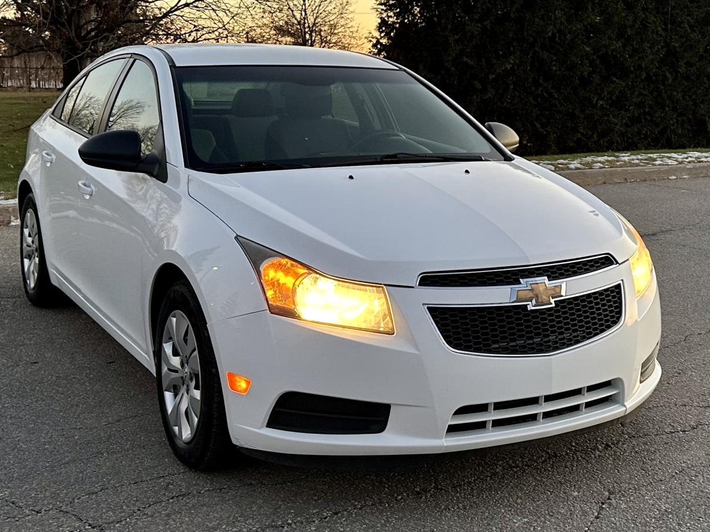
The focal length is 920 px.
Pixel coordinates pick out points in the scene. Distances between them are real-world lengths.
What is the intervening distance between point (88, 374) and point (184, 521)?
1.78 metres

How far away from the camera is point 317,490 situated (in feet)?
10.9

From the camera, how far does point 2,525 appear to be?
3.06m

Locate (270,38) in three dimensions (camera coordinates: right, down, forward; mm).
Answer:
(-2377, -6421, 25842)

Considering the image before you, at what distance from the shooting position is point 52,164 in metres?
5.26

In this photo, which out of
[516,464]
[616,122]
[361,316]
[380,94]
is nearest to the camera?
[361,316]

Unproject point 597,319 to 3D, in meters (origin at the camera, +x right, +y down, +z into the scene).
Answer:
(0.84, 0.18, 3.18)

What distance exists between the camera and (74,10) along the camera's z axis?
63.4 feet

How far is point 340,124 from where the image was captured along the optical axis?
14.2ft

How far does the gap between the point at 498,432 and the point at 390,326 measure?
0.52m

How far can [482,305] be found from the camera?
117 inches

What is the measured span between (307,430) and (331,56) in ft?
8.21

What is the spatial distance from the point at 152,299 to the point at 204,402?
632mm

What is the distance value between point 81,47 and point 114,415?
17.1 meters

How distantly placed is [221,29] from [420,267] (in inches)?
712

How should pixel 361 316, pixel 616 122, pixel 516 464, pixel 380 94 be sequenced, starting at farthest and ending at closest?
pixel 616 122, pixel 380 94, pixel 516 464, pixel 361 316

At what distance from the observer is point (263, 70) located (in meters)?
4.46

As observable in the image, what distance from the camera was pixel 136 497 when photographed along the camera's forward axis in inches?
129

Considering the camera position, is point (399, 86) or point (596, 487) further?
point (399, 86)

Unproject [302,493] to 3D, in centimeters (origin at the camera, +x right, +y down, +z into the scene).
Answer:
(-19, 82, 328)

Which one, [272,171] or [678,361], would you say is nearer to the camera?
[272,171]

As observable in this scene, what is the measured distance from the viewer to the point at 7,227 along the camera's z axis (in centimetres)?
869
